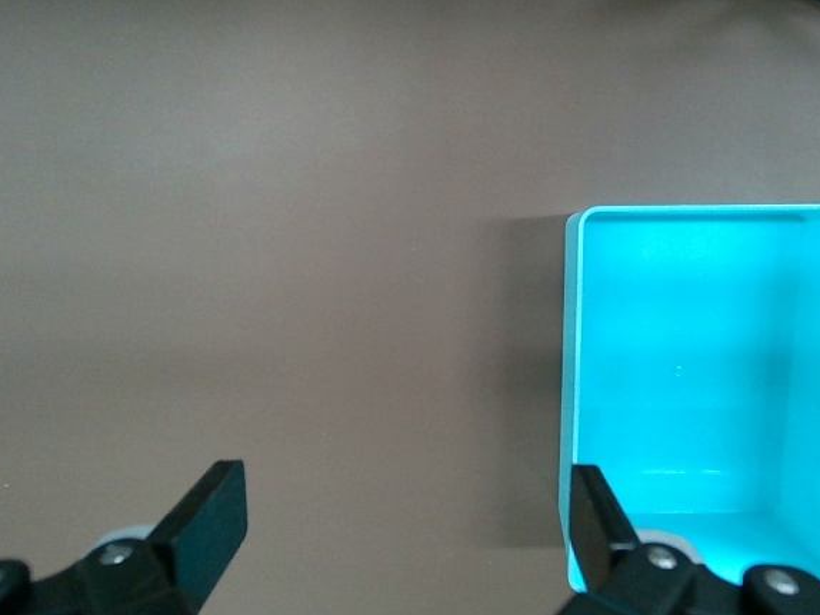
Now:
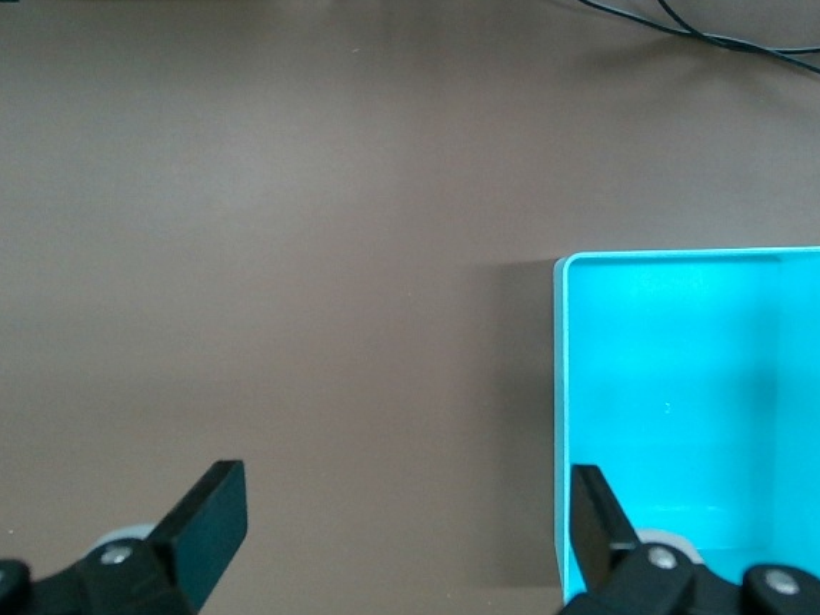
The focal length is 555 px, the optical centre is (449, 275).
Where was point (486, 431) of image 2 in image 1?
[491, 392]
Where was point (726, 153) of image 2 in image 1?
[753, 105]
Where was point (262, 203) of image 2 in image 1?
[258, 151]
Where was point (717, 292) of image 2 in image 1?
[736, 253]
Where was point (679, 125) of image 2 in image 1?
[704, 73]
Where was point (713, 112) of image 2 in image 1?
[742, 59]
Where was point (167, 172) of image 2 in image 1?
[157, 116]
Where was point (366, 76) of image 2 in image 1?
[370, 14]
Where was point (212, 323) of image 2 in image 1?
[207, 278]
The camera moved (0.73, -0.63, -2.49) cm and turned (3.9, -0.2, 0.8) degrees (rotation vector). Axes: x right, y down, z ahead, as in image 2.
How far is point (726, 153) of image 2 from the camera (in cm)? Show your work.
In image 1: (753, 105)
Lens distortion: small
Corrected for the turn = (753, 105) rotated by (-3.9, 0.2, -0.8) degrees = (748, 141)
Parallax in x = 748 - 726 = 22 px
Pixels from centre = 748 - 449 = 299 px
Depth = (focal length * move right - pixels from centre * move ahead) / parallax = (555 * 0.73 - 299 * (-2.49)) / 22 = (405.15 - (-744.51)) / 22 = 1149.66 / 22 = 52.3 cm
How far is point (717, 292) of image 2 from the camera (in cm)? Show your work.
In image 1: (736, 253)
Lens distortion: small
Corrected for the turn = (736, 253) rotated by (-3.9, 0.2, -0.8) degrees = (738, 287)
Parallax in x = 738 - 717 = 21 px
Pixels from centre = 738 - 449 = 289 px
Depth = (focal length * move right - pixels from centre * move ahead) / parallax = (555 * 0.73 - 289 * (-2.49)) / 21 = (405.15 - (-719.61)) / 21 = 1124.76 / 21 = 53.6 cm
